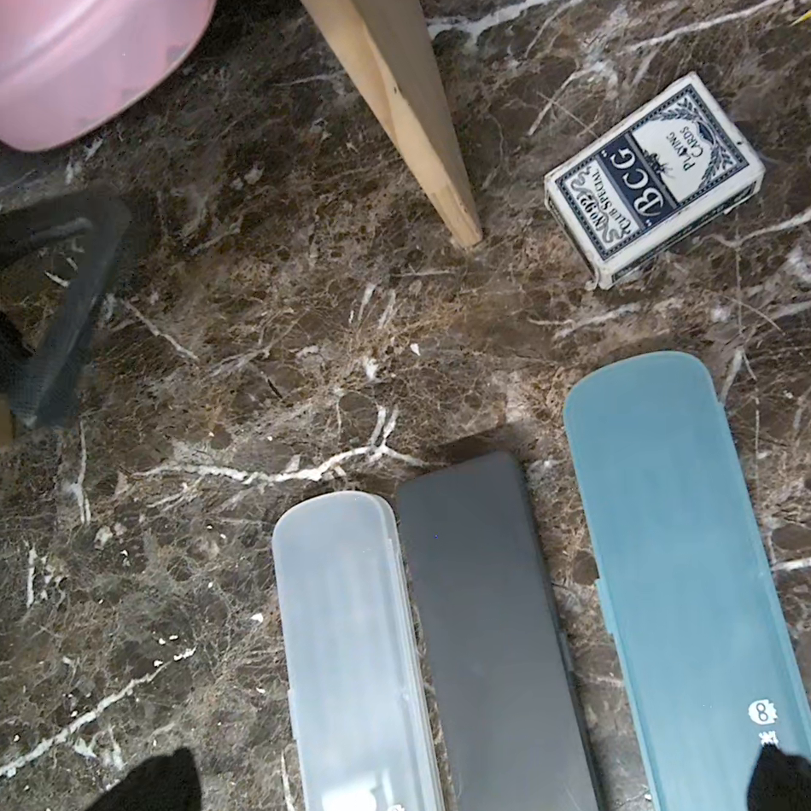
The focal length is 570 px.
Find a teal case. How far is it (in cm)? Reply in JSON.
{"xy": [687, 591], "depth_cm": 27.2}
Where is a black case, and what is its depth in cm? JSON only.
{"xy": [482, 591], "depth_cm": 29.3}
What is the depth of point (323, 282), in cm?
37.1
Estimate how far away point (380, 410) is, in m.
0.349
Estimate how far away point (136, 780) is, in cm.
8.3
